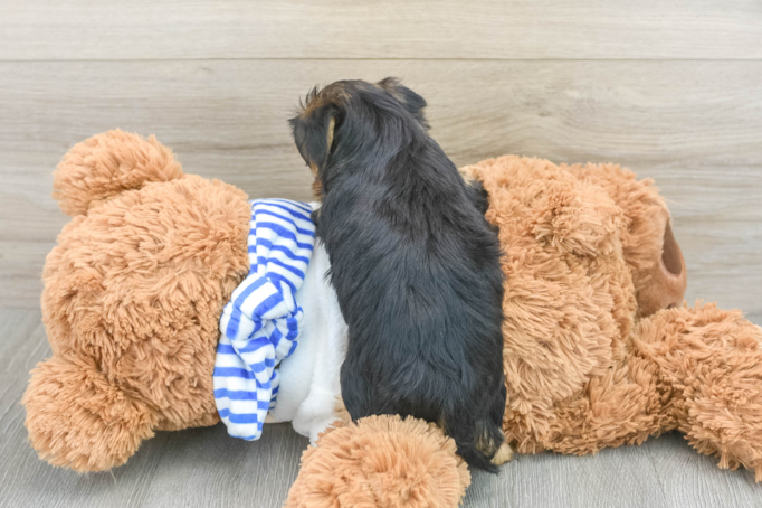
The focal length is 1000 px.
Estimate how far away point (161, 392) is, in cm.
63.2
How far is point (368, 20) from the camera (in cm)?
74.1
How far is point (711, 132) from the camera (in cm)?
77.1
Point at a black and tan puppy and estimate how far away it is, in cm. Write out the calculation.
Position in the image: (407, 264)
Opposite edges: (350, 83), (470, 462)
Apparent size = √((470 - 350)² + (462 - 83)²) = 398 px
Actual size ≈ 23.7 cm
Distance = focal length × actual size / apparent size = 1000 × 23.7 / 398 = 59.5 cm
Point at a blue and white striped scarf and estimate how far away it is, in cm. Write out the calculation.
Position in the image: (263, 316)
Opposite edges: (236, 436), (289, 201)
Apparent size = √((289 - 236)² + (436 - 201)²) = 241 px
Actual size ≈ 15.2 cm
Distance = focal length × actual size / apparent size = 1000 × 15.2 / 241 = 63.1 cm
